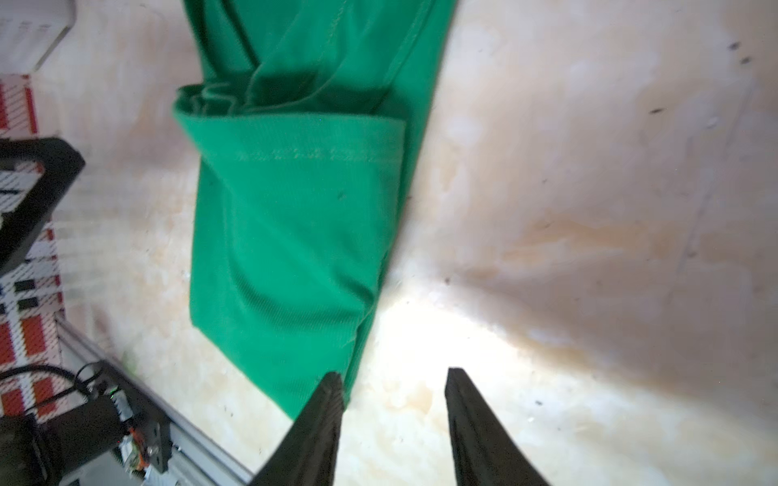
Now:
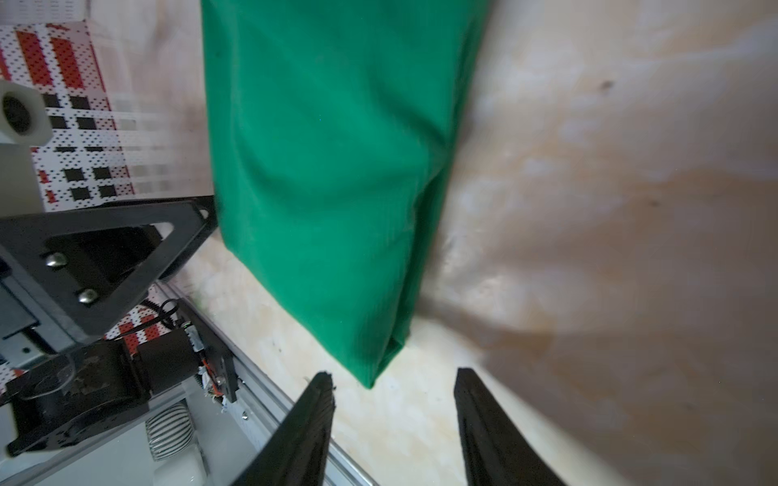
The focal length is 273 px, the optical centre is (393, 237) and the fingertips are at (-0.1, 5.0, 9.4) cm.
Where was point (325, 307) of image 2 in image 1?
[291, 385]
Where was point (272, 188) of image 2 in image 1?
[258, 303]
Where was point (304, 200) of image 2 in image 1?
[283, 315]
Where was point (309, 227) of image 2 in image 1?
[286, 332]
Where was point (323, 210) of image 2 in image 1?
[298, 323]
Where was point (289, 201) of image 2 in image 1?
[271, 314]
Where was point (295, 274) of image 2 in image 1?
[269, 362]
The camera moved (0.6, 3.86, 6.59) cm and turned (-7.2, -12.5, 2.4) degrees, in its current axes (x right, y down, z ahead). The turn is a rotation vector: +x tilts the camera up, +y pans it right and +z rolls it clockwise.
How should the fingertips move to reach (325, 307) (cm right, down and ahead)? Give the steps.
In image 1: (291, 385)
Lens distortion: small, but non-square pixels can throw off triangulation
Depth ≈ 11.3 cm
Right of the camera ≈ -2.8 cm
Down from the camera ≈ 2.7 cm
From the fingertips = (right, down, depth) − fingertips = (-2.8, 2.7, 11.3) − (-0.1, 5.0, 9.4) = (-2.7, -2.3, 1.9) cm
Would closing now pinch that exact spot? no
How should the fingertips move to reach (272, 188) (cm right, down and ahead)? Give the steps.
In image 1: (258, 303)
Lens distortion: small, but non-square pixels can throw off triangulation
Depth ≈ 11.4 cm
Right of the camera ≈ -5.1 cm
Down from the camera ≈ -1.9 cm
From the fingertips = (right, down, depth) − fingertips = (-5.1, -1.9, 11.4) − (-0.1, 5.0, 9.4) = (-5.0, -6.9, 2.0) cm
Would closing now pinch that exact spot? no
